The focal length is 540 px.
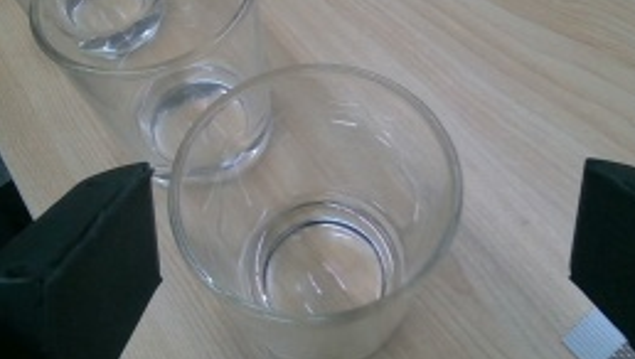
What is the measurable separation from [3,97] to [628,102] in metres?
0.295

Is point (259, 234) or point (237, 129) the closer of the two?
point (237, 129)

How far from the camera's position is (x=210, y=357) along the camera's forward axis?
0.197 metres

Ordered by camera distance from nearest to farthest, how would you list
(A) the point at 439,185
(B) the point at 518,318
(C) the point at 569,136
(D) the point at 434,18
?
(A) the point at 439,185 → (B) the point at 518,318 → (C) the point at 569,136 → (D) the point at 434,18

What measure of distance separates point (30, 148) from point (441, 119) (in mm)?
187

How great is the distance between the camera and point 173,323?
0.666 ft

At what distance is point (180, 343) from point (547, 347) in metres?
0.132

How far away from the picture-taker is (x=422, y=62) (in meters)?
0.258

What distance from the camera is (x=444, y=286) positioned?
0.205 m

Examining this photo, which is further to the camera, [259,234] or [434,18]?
[434,18]

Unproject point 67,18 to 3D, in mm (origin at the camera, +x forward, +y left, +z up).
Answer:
(195, 93, 60)

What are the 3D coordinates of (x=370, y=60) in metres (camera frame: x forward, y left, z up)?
(0.259, -0.026, 0.059)

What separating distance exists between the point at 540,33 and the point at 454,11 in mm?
44

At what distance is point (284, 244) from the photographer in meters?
0.216

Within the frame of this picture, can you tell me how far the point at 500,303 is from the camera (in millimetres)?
202

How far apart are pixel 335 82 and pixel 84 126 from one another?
0.468 ft

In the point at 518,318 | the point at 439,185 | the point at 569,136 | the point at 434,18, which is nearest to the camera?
the point at 439,185

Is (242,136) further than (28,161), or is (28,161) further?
(28,161)

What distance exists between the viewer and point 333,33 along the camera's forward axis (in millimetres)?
269

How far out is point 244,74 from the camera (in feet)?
0.604

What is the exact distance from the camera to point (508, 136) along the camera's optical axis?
235mm

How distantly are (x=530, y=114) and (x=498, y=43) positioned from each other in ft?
0.145

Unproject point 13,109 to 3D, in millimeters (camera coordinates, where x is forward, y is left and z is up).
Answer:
(253, 145, 34)
